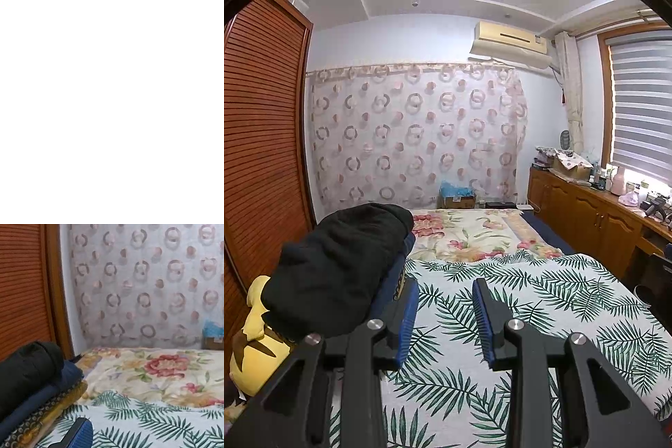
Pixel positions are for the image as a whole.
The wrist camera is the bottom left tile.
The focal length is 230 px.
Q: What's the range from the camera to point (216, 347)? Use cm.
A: Approx. 179 centimetres.
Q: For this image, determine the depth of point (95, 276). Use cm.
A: Approx. 231 centimetres.
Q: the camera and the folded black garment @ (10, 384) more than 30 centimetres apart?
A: Yes.
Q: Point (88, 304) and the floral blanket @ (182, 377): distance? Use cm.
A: Approx. 153 centimetres.
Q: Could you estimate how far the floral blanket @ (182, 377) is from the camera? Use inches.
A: Approx. 45 inches.
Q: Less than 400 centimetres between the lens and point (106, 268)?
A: Yes.
